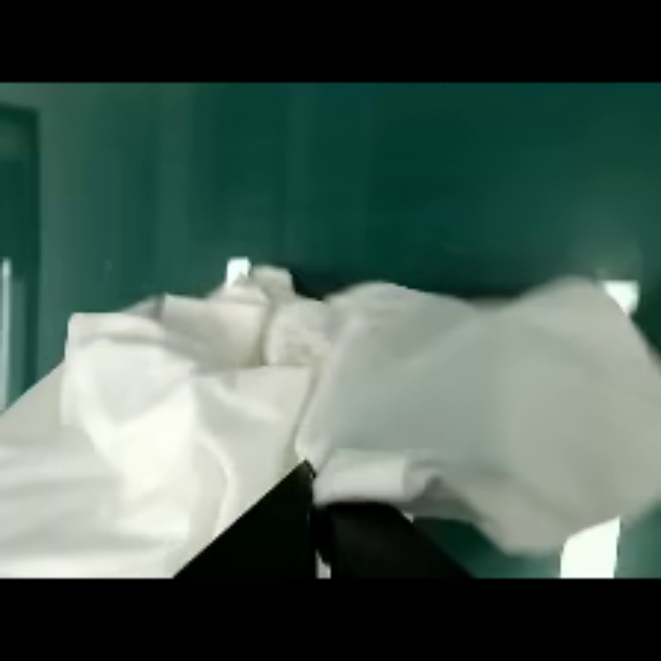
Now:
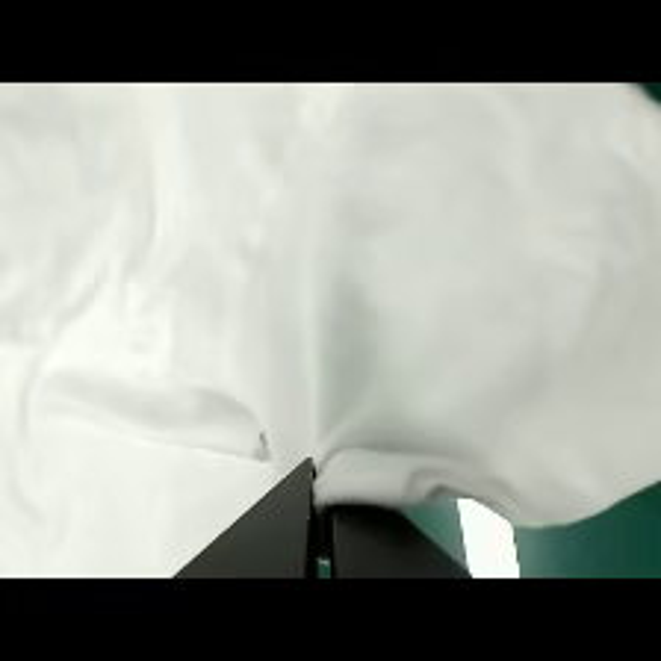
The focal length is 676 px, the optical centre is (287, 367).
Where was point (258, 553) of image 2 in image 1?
on the gripper
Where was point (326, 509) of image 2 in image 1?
on the gripper
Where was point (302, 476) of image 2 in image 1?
on the gripper
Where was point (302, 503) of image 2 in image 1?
on the gripper
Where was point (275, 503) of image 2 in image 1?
on the gripper
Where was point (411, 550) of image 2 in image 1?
on the gripper
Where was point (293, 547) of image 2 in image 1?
on the gripper
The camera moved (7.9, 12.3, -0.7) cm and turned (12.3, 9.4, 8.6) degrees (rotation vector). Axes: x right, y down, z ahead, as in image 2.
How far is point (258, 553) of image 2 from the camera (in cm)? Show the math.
Same point in image 1: it moves with the camera, so can't triangulate
Depth ≈ 11.3 cm
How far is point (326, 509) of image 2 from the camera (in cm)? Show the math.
Same point in image 1: it moves with the camera, so can't triangulate
Depth ≈ 14.5 cm
